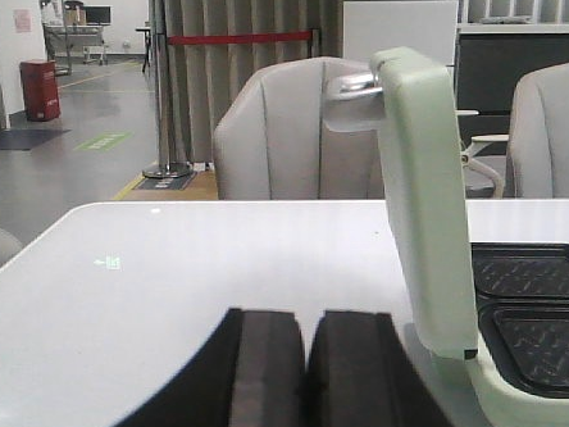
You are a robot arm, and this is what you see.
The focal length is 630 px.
At which pixel can you see the raised lid, and how far away, in cm? Format: JSON -> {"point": [423, 190], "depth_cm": 31.6}
